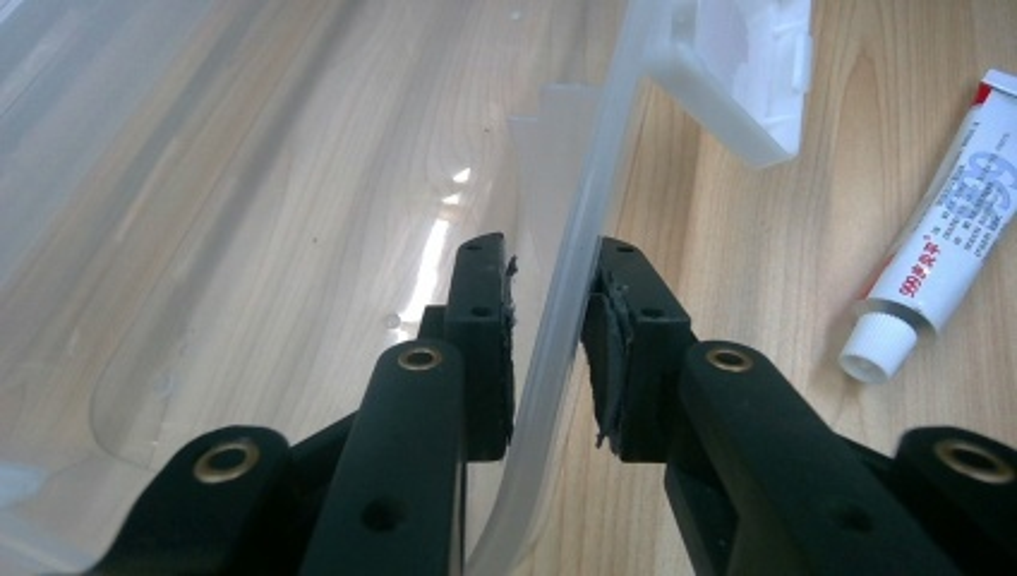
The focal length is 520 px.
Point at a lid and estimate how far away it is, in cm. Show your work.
Location: (883, 337)
Edges: (863, 379), (894, 317)
Span in pixels = √((894 − 863)² + (379 − 317)²) = 69 px
Actual span ≈ 2.0 cm
Distance from the camera = focal length × actual span / span in pixels = 520 × 2.0 / 69 = 15.1 cm
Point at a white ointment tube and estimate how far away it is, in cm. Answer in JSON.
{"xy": [941, 248], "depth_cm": 15.0}
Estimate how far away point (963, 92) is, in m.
0.194
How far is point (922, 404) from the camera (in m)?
0.150
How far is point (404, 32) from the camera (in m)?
0.258
